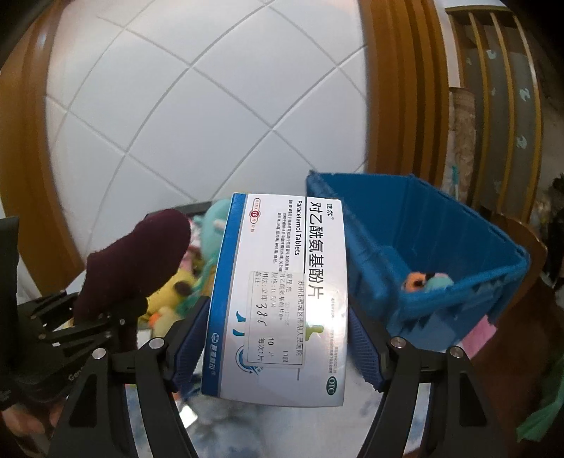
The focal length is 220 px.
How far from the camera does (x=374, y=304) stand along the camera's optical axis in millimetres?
230

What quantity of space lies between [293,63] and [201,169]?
56.4 centimetres

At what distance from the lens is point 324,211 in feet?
0.411

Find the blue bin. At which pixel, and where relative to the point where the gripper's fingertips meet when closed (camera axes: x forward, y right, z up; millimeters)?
(440, 260), offset (382, 483, -23)

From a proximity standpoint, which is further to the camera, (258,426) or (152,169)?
(152,169)

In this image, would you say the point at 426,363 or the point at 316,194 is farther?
the point at 316,194

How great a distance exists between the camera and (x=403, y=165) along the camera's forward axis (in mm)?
798

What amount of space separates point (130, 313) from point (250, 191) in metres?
0.782

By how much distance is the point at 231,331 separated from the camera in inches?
3.77

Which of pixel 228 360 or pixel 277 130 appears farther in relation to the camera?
pixel 277 130

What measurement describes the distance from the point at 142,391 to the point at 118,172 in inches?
36.70

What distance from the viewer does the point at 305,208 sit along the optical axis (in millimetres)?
126

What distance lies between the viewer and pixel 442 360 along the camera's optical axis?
60mm

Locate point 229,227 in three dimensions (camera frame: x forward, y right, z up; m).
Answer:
(0.122, -0.027, 0.008)

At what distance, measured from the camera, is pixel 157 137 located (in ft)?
2.188

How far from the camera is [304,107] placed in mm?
741

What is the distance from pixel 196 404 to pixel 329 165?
0.952 meters

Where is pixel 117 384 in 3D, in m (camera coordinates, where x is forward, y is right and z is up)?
(0.055, -0.064, -0.058)
